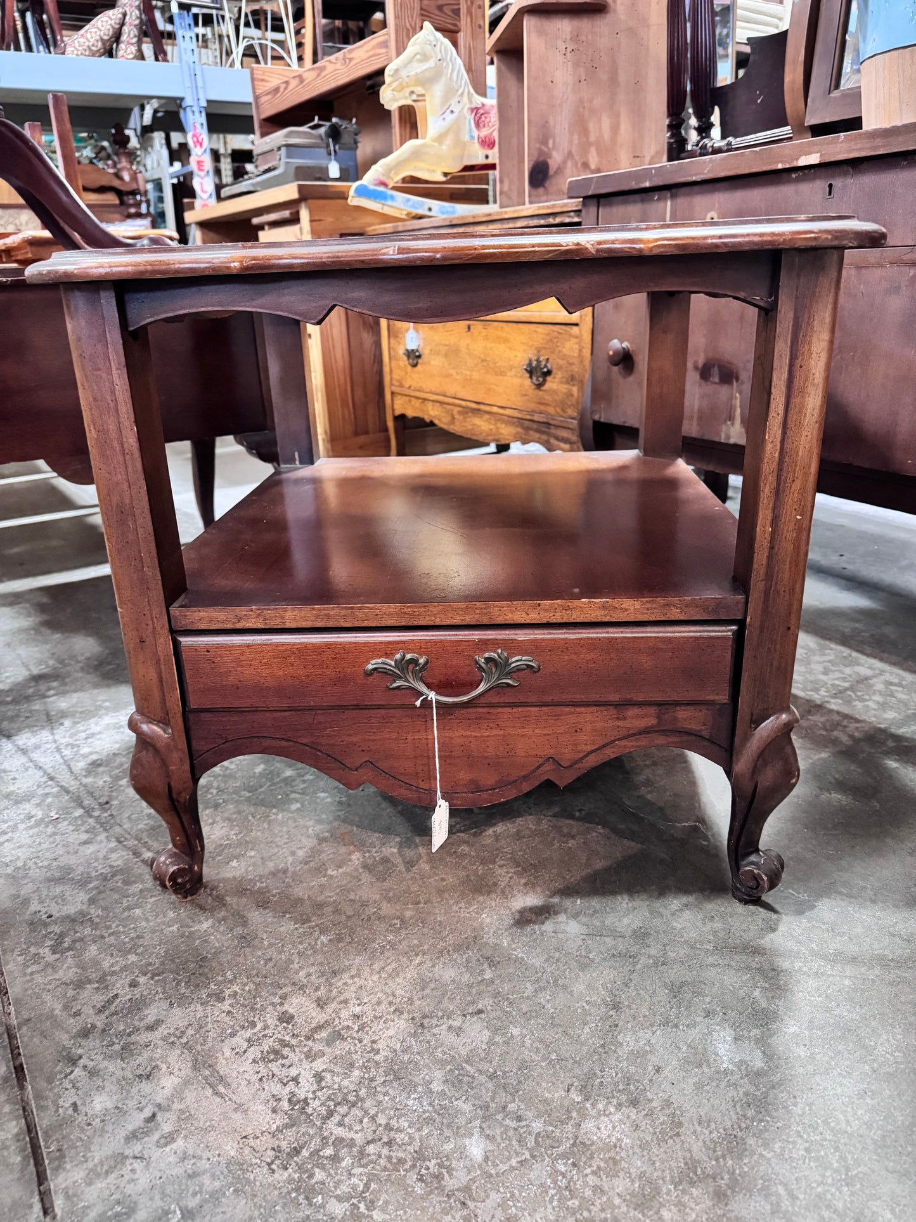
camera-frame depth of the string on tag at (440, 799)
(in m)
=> 0.948 m or so.
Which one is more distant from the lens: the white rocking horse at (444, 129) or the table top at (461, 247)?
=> The white rocking horse is deeper.
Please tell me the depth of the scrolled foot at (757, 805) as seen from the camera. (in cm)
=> That's 92.7 cm.
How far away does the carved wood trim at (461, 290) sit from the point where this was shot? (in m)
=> That's 0.830 m.
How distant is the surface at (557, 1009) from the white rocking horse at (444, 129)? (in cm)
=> Estimated: 163.0 cm.
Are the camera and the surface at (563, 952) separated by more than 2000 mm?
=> no
